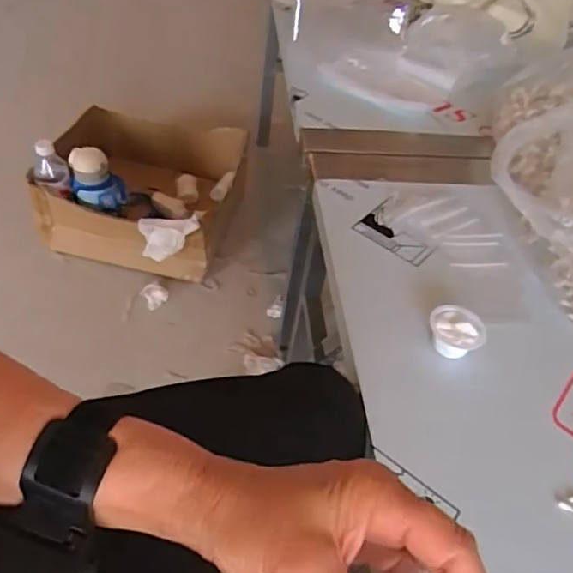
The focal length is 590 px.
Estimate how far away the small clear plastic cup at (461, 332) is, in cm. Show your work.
Endpoints: (430, 332), (486, 332)
True size ≈ 5.6 cm
Size in pixels = 486 − 430 = 56 px
Distance = focal length × true size / size in pixels = 590 × 5.6 / 56 = 59.0 cm
